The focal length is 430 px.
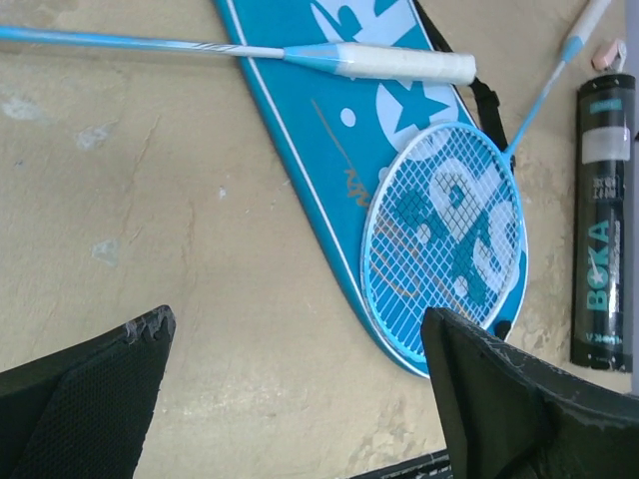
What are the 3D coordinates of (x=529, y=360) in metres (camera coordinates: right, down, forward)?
(0.050, 0.029, 0.100)

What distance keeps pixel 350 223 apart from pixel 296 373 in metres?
0.127

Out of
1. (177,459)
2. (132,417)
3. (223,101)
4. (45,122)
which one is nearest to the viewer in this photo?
(132,417)

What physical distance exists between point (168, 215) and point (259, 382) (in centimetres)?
13.6

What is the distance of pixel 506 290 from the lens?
1.486 ft

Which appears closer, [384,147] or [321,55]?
[321,55]

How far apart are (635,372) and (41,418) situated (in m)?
0.862

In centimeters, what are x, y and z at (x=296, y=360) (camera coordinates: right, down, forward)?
(-1.8, 9.4, 33.2)

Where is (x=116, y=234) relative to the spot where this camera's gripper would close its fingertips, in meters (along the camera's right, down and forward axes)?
(-0.121, -0.030, 0.118)

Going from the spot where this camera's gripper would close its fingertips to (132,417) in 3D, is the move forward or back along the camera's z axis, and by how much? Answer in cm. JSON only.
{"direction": "back", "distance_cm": 3.1}

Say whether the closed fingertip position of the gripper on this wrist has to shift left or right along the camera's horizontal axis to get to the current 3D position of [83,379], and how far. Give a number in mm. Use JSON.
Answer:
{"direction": "left", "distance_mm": 47}

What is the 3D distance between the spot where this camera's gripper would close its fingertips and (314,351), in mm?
203

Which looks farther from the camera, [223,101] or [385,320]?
[385,320]

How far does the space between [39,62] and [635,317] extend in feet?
2.812

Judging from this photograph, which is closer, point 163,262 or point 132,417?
point 132,417

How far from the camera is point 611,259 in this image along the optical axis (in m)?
0.533

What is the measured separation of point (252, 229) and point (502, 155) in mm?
302

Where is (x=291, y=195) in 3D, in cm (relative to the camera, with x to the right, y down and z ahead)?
(-2.2, -3.5, 33.6)

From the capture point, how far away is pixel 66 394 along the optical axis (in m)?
0.087

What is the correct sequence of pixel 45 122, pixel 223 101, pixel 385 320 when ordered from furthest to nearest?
1. pixel 385 320
2. pixel 223 101
3. pixel 45 122

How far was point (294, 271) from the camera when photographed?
33.5 cm

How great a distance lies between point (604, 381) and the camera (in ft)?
2.033

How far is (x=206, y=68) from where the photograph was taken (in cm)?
30.2

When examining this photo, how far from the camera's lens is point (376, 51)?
35.1 centimetres

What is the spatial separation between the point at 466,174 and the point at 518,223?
0.319 ft

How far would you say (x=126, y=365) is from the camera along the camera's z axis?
113mm

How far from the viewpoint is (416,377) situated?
403 millimetres
